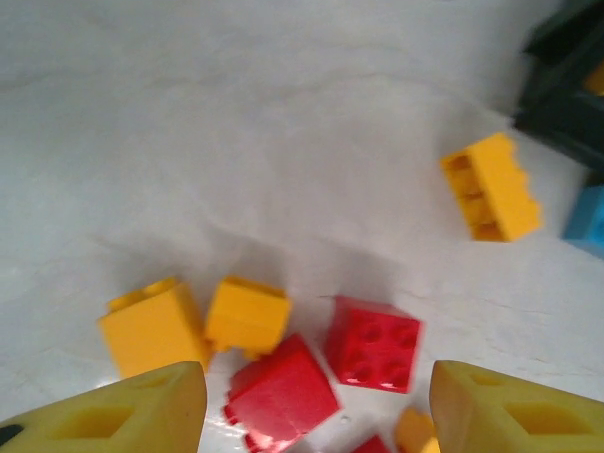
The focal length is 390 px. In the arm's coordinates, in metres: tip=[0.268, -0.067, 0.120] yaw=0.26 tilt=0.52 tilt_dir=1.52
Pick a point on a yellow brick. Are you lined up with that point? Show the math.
Yellow brick: pixel (493, 185)
Going straight down, the gripper lands at: (287, 324)
Error right in the image ≈ 0.094 m
Error up in the image ≈ 0.060 m
Image right, in the arm's axes = (cos(yaw), sin(yaw)) = (cos(0.26), sin(0.26)) = (0.966, 0.257)
Image up, in the arm's axes = (-sin(yaw), cos(yaw)) = (-0.257, 0.966)
Move = error right × image right + error up × image up = 0.094 × (0.966, 0.257) + 0.060 × (-0.257, 0.966) = (0.075, 0.082) m
Goal = tip + move = (0.268, -0.067) + (0.075, 0.082) = (0.343, 0.015) m
Distance to move = √(0.075² + 0.082²) = 0.111 m
Lined up (within 0.02 m)? 0.111 ≥ 0.02, so no
